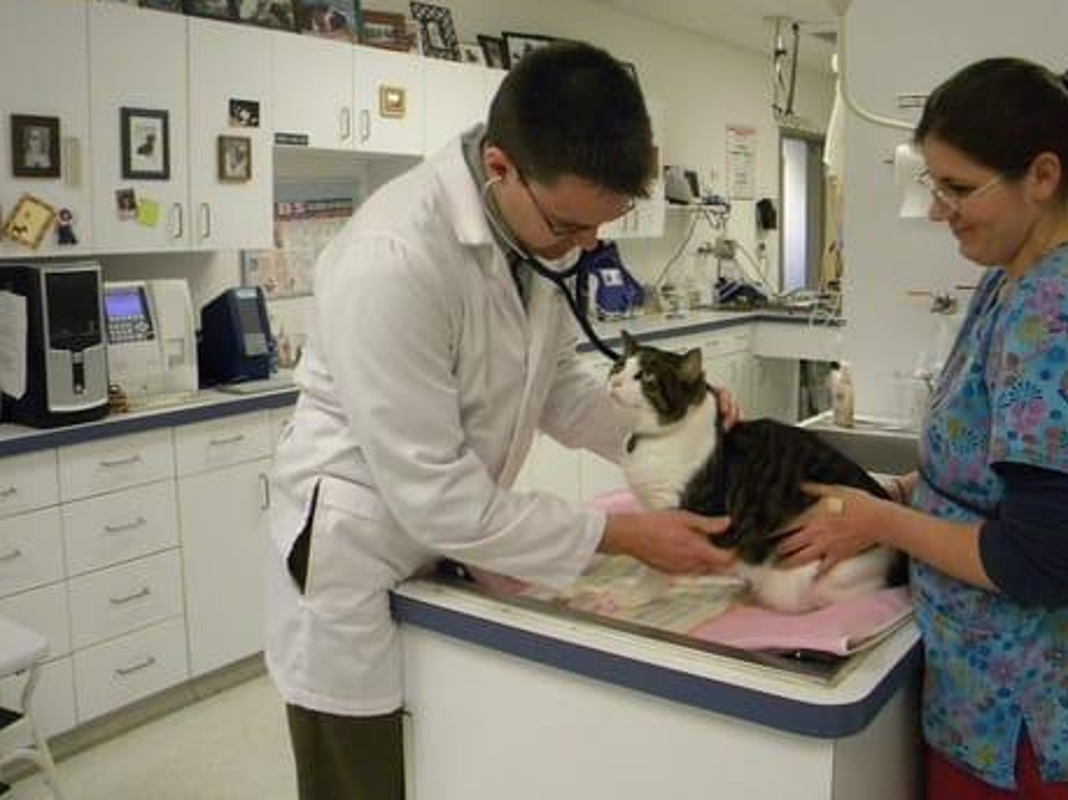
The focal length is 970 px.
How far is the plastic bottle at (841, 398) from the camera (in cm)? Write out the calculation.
Opposite edges: (841, 361), (844, 427)
Actual size: about 15.5 cm
Apparent size = sqrt((844 - 841)^2 + (427 - 361)^2) = 66 px
Depth = focal length * actual size / apparent size = 970 * 15.5 / 66 = 227.8 cm
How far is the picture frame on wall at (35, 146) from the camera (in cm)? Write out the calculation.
Opposite edges: (35, 114), (35, 179)
Actual size: about 17.8 cm
Apparent size = 179 - 114 = 65 px
Depth = focal length * actual size / apparent size = 970 * 17.8 / 65 = 265.6 cm
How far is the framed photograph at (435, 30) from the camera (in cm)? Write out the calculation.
Opposite edges: (410, 1), (458, 60)
Actual size: about 33.8 cm
Apparent size = sqrt((458 - 410)^2 + (60 - 1)^2) = 76 px
Depth = focal length * actual size / apparent size = 970 * 33.8 / 76 = 431.4 cm
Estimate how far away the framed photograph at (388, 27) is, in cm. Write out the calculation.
Opposite edges: (360, 30), (416, 36)
Actual size: about 23.8 cm
Apparent size = sqrt((416 - 360)^2 + (36 - 30)^2) = 56 px
Depth = focal length * actual size / apparent size = 970 * 23.8 / 56 = 412.2 cm
